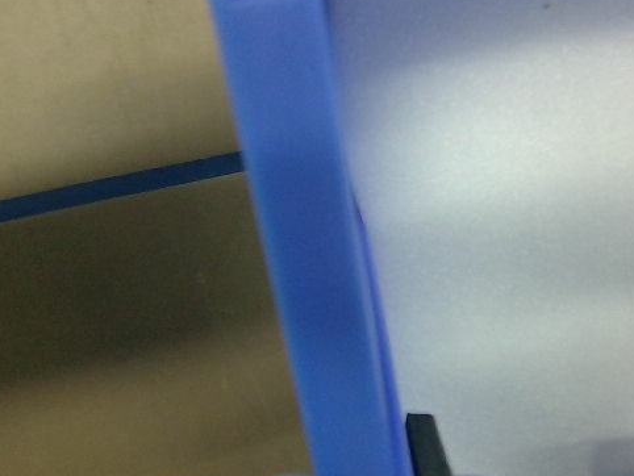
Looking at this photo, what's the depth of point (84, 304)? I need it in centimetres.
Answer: About 30.4 centimetres
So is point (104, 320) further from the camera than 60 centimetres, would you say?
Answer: No
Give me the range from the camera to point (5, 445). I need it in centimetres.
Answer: About 31.6 centimetres
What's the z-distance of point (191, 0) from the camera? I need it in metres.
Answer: About 0.278 metres
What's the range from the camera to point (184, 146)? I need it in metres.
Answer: About 0.292 metres
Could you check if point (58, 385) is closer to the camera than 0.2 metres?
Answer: No
